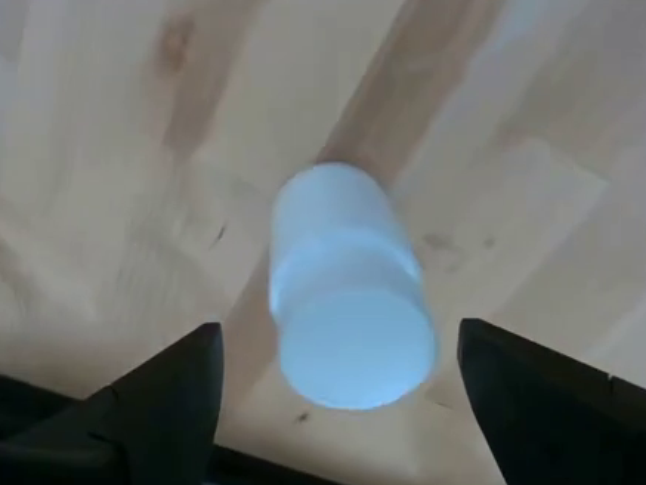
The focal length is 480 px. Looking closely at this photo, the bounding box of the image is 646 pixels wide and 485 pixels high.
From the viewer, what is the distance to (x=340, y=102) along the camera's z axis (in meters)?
0.149

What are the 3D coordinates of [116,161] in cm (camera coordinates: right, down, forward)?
(-6.8, -2.6, 15.2)

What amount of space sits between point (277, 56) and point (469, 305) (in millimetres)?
118

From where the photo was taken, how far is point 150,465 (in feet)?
0.213

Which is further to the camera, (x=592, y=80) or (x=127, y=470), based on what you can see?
(x=592, y=80)

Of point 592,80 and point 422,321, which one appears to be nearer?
point 422,321

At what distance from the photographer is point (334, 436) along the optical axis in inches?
8.83

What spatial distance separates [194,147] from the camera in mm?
152

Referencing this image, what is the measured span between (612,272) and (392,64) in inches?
4.68

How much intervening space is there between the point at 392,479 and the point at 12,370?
186mm

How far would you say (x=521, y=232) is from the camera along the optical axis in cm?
17.6

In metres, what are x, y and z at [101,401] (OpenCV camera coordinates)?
(-0.032, 0.023, 0.067)

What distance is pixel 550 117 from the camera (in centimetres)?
15.7

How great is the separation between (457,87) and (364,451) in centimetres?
17.0

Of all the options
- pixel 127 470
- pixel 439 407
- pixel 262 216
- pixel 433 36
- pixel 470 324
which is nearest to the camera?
pixel 127 470

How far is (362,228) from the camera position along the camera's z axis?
0.119 meters

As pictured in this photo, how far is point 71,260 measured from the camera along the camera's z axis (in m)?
0.169

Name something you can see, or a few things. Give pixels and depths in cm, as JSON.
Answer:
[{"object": "pill bottle", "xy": [345, 289], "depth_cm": 10.3}]
